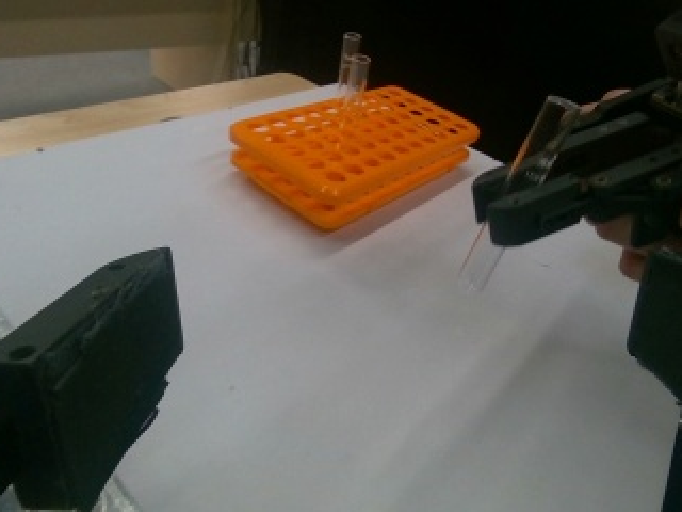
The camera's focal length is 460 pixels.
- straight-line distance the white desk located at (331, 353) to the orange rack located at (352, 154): 18 cm
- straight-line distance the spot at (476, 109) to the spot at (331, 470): 108 cm
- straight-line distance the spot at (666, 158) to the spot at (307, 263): 23 cm
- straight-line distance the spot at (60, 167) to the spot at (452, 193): 35 cm
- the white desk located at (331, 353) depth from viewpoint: 29 cm
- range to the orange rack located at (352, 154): 39 cm
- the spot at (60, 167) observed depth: 38 cm
